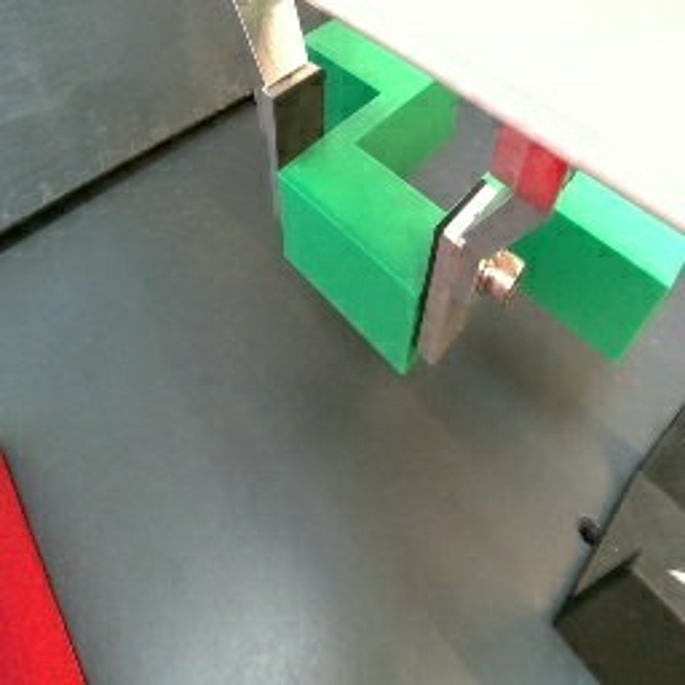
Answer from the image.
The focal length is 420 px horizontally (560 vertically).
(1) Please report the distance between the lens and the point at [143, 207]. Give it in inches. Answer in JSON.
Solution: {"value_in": 9.4}
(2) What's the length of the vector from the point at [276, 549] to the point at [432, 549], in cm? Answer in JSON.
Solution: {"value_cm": 5.6}
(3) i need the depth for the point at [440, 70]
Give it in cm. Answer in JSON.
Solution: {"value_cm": 7.6}
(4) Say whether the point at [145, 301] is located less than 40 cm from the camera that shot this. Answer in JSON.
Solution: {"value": true}
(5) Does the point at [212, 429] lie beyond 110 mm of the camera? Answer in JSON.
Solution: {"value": true}
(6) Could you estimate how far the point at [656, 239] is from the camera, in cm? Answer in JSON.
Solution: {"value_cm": 13.9}
